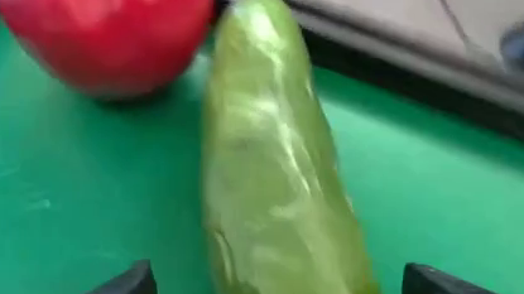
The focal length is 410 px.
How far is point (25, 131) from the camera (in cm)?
16.2
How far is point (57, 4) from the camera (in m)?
0.119
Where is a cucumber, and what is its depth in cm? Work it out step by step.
Pixel: (287, 230)
Edge pixels: (208, 242), (351, 206)
Size in pixels = √((351 - 208)² + (242 - 206)²) = 147 px
Physical size ≈ 4.1 cm
Depth = focal length · physical size / size in pixels = 410 · 4.1 / 147 = 11.4 cm
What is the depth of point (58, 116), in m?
0.166
